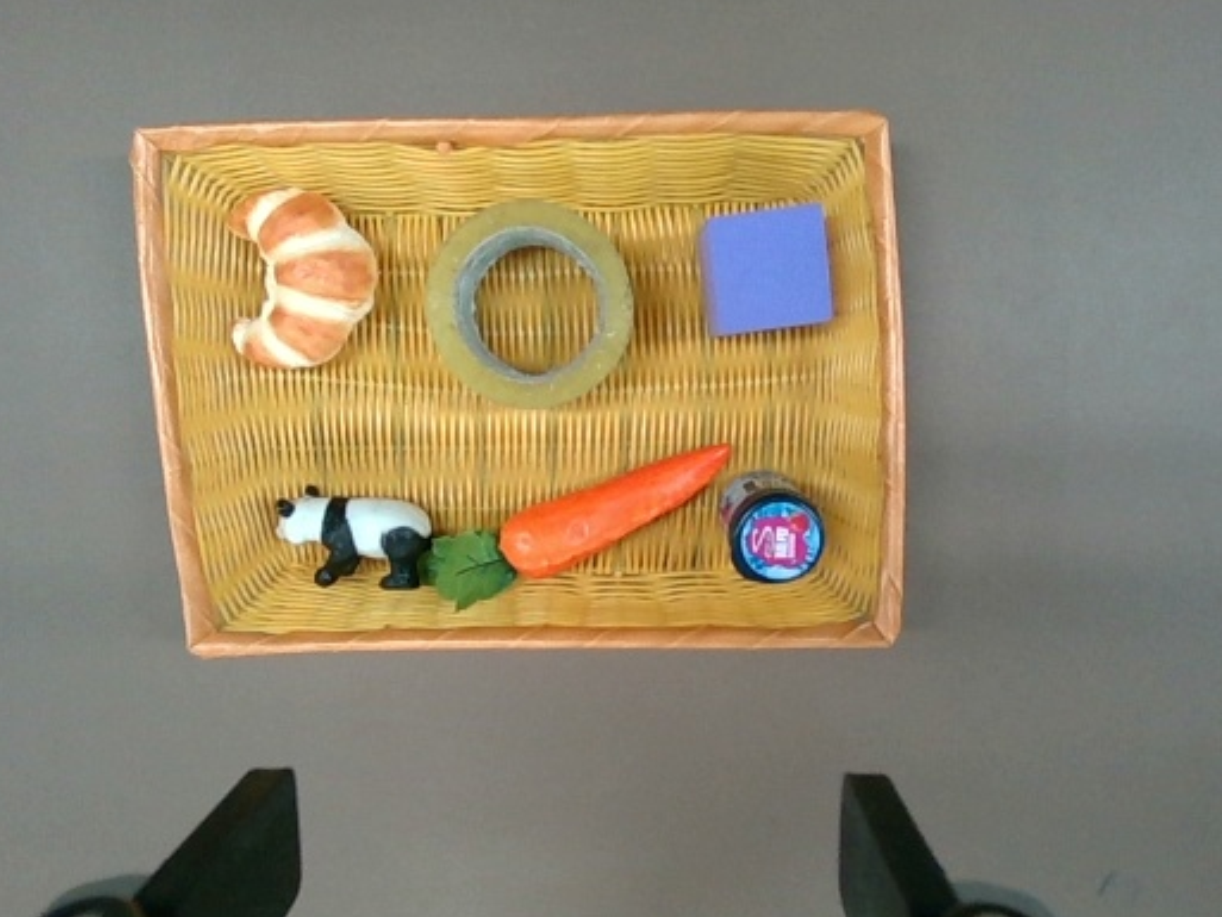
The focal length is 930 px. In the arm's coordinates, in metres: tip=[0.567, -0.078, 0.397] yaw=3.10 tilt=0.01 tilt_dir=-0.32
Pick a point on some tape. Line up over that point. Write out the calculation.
Tape: pixel (515, 225)
Where the gripper would land: (614, 533)
Gap right in the image: about -0.047 m
Gap up in the image: about 0.168 m
Image right, in the arm's axes = (cos(yaw), sin(yaw)) = (cos(3.10), sin(3.10)) = (-0.999, 0.042)
Image up, in the arm's axes = (-sin(yaw), cos(yaw)) = (-0.042, -0.999)
Move = gap right * image right + gap up * image up = -0.047 * (-0.999, 0.042) + 0.168 * (-0.042, -0.999) = (0.040, -0.170) m
Target = tip + move = (0.567, -0.078) + (0.040, -0.170) = (0.607, -0.248) m
Length of the move = sqrt(0.040^2 + (-0.170)^2) = 0.175 m
Lined up already (within 0.02 m)? 0.175 >= 0.02, so no
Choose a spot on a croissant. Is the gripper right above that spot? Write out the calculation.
Croissant: pixel (320, 260)
Where the gripper would land: (614, 533)
Gap right in the image: about -0.151 m
Gap up in the image: about 0.153 m
Image right, in the arm's axes = (cos(yaw), sin(yaw)) = (cos(3.10), sin(3.10)) = (-0.999, 0.042)
Image up, in the arm's axes = (-sin(yaw), cos(yaw)) = (-0.042, -0.999)
Move = gap right * image right + gap up * image up = -0.151 * (-0.999, 0.042) + 0.153 * (-0.042, -0.999) = (0.144, -0.159) m
Target = tip + move = (0.567, -0.078) + (0.144, -0.159) = (0.711, -0.237) m
Length of the move = sqrt(0.144^2 + (-0.159)^2) = 0.215 m
Lined up (within 0.02 m)? 0.215 >= 0.02, so no
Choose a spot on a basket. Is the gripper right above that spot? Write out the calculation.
Basket: pixel (377, 422)
Where the gripper would land: (614, 533)
Gap right in the image: about -0.140 m
Gap up in the image: about 0.065 m
Image right, in the arm's axes = (cos(yaw), sin(yaw)) = (cos(3.10), sin(3.10)) = (-0.999, 0.042)
Image up, in the arm's axes = (-sin(yaw), cos(yaw)) = (-0.042, -0.999)
Move = gap right * image right + gap up * image up = -0.140 * (-0.999, 0.042) + 0.065 * (-0.042, -0.999) = (0.137, -0.071) m
Target = tip + move = (0.567, -0.078) + (0.137, -0.071) = (0.704, -0.149) m
Length of the move = sqrt(0.137^2 + (-0.071)^2) = 0.154 m
Lined up (within 0.02 m)? 0.154 >= 0.02, so no
